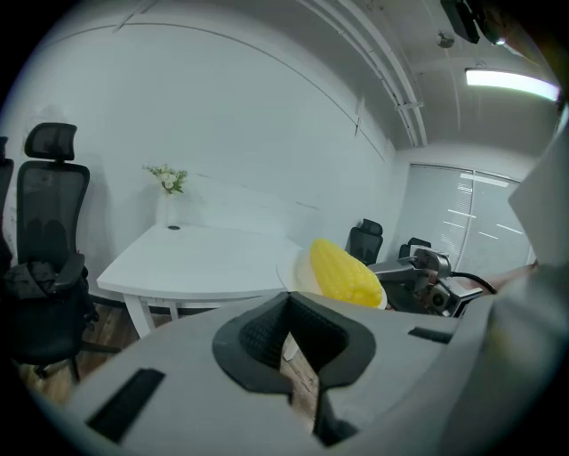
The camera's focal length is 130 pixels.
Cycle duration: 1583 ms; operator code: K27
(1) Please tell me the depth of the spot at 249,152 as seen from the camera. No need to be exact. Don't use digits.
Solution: eighty-two centimetres
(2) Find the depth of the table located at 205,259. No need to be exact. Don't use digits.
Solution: forty-five centimetres
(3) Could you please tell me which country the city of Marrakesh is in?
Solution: Morocco
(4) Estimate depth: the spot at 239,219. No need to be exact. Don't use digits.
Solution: ninety-one centimetres
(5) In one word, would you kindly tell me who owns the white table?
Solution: Unknown
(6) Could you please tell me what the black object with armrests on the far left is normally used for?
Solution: Sitting on
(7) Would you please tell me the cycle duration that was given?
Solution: The cycle duration is 1583 ms.
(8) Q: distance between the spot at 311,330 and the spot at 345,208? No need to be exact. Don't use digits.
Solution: one hundred fifty-six centimetres
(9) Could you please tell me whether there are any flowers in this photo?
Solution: Yes, there is a small bunch of flowers near the wall.
